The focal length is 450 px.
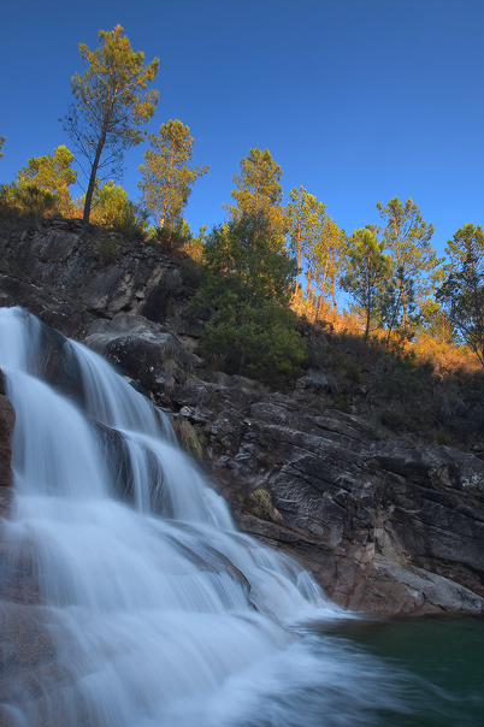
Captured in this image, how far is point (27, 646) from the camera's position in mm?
3994

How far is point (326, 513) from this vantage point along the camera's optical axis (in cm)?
1203

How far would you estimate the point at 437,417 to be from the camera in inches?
775

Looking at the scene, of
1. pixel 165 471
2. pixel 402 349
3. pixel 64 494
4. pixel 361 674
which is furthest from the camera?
pixel 402 349

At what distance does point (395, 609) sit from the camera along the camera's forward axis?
1024cm

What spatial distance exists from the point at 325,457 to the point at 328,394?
7693 millimetres

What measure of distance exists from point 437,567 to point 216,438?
705 centimetres

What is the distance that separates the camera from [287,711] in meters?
4.95

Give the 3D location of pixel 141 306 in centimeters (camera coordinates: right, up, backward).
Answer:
(-454, 260, -2093)

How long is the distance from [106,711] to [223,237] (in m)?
19.8

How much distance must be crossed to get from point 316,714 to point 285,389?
49.5 ft

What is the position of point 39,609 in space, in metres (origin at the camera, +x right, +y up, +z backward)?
(-2.03, -2.47, -4.60)

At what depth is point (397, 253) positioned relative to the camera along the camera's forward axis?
3295cm

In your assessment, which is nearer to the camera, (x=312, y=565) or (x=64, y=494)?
(x=64, y=494)

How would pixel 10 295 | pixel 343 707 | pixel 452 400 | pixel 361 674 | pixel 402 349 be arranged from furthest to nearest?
1. pixel 402 349
2. pixel 452 400
3. pixel 10 295
4. pixel 361 674
5. pixel 343 707

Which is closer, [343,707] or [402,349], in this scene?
[343,707]

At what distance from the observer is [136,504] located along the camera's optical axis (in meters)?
9.45

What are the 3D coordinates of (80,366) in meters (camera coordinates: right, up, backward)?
(-4.32, -0.08, -12.36)

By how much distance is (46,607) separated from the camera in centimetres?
474

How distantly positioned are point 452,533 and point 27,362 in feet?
40.3

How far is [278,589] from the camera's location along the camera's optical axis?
9.07 metres

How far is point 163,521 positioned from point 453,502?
28.3 ft

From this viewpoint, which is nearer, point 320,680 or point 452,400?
point 320,680
